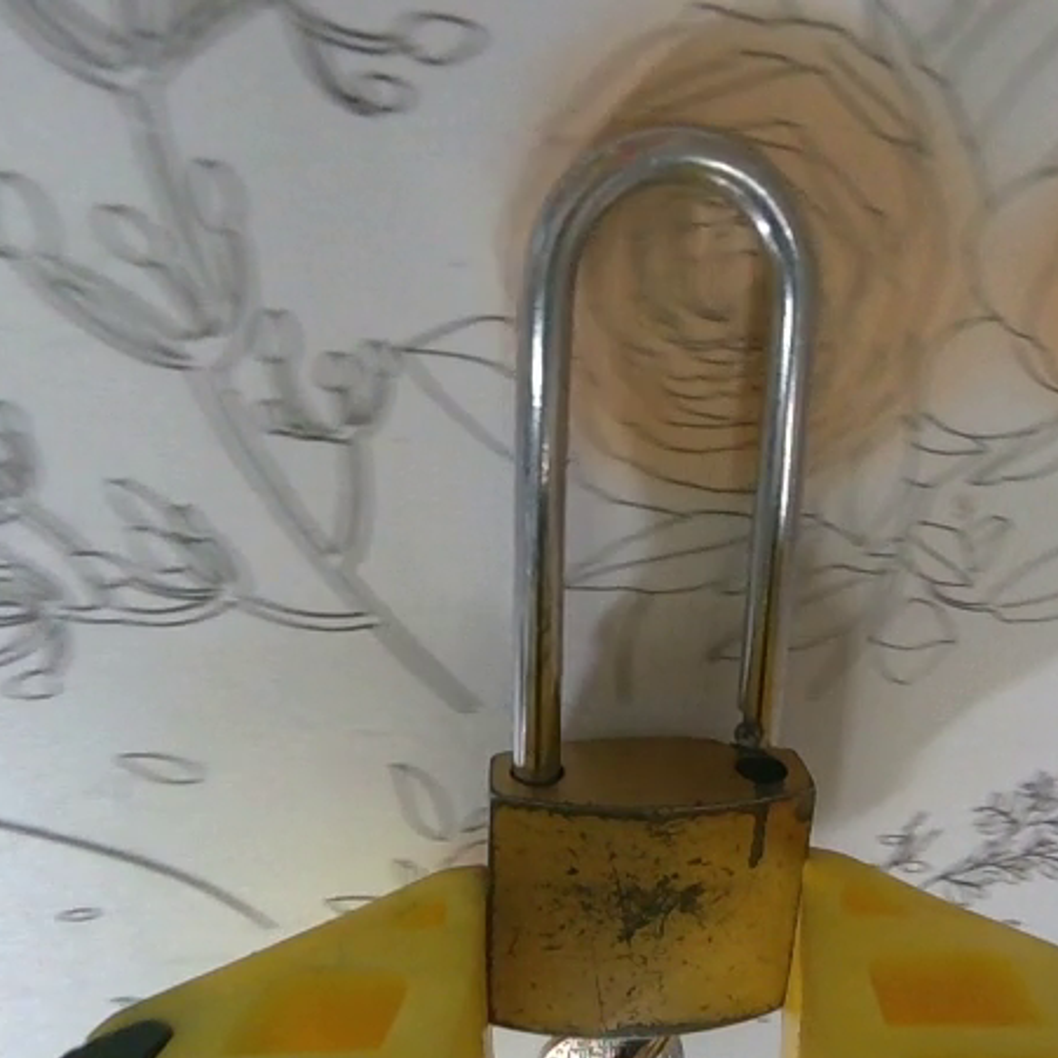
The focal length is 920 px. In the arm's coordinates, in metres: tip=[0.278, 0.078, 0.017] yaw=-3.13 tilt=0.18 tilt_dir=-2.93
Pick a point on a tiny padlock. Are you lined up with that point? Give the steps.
Tiny padlock: at (646, 866)
Going straight down, the gripper lands at: (635, 911)
Offset right in the picture ≈ -0.001 m
Offset up in the picture ≈ 0.014 m
Picture right, in the arm's axes = (cos(yaw), sin(yaw)) = (cos(-3.13), sin(-3.13)) = (-1.000, -0.012)
Picture up, in the arm's axes = (-sin(yaw), cos(yaw)) = (0.012, -1.000)
Move = offset right × picture right + offset up × picture up = -0.001 × (-1.000, -0.012) + 0.014 × (0.012, -1.000) = (0.001, -0.014) m
Goal = tip + move = (0.278, 0.078) + (0.001, -0.014) = (0.279, 0.064) m
Distance to move = √(0.001² + (-0.014)²) = 0.014 m
Lined up (within 0.02 m)? 0.014 < 0.02, so yes
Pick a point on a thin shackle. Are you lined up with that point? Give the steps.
Thin shackle: at (646, 158)
Going straight down, the gripper lands at: (635, 911)
Offset right in the picture ≈ 0.003 m
Offset up in the picture ≈ 0.071 m
Picture right, in the arm's axes = (cos(yaw), sin(yaw)) = (cos(-3.13), sin(-3.13)) = (-1.000, -0.012)
Picture up, in the arm's axes = (-sin(yaw), cos(yaw)) = (0.012, -1.000)
Move = offset right × picture right + offset up × picture up = 0.003 × (-1.000, -0.012) + 0.071 × (0.012, -1.000) = (-0.002, -0.071) m
Goal = tip + move = (0.278, 0.078) + (-0.002, -0.071) = (0.276, 0.007) m
Distance to move = √((-0.002)² + (-0.071)²) = 0.071 m
Lined up (within 0.02 m)? 0.071 ≥ 0.02, so no
